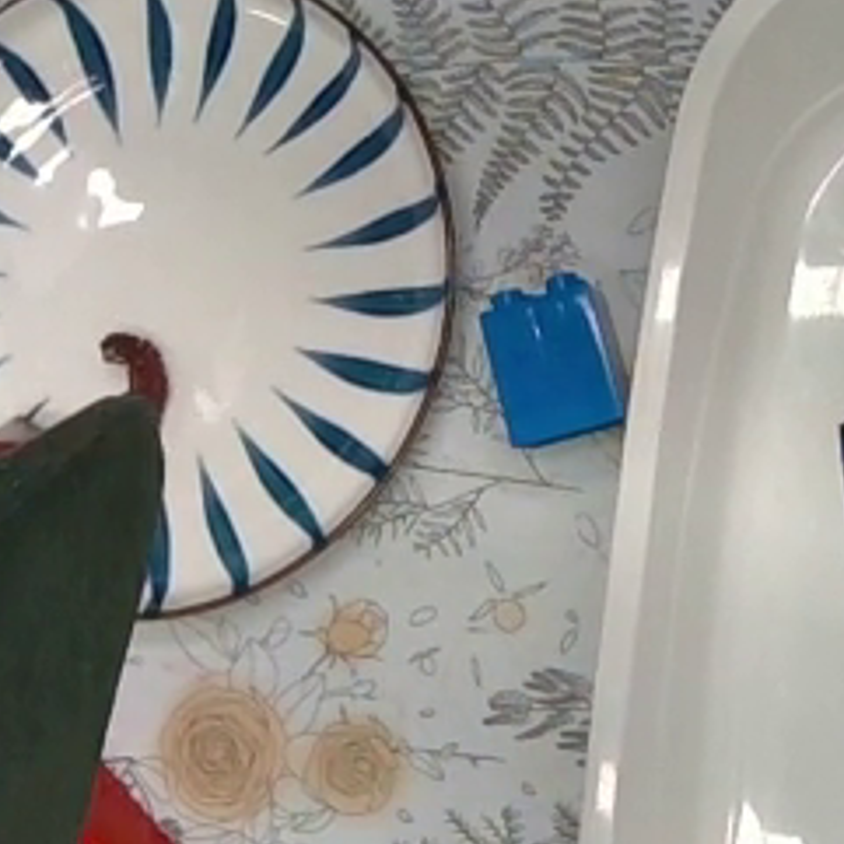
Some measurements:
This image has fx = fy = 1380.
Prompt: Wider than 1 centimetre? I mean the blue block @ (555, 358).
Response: Yep.

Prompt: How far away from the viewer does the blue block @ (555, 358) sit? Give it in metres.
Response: Around 0.371 metres.

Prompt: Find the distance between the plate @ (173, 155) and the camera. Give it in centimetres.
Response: Around 43.2 centimetres.

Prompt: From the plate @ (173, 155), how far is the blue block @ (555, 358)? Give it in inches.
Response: Around 5.7 inches.

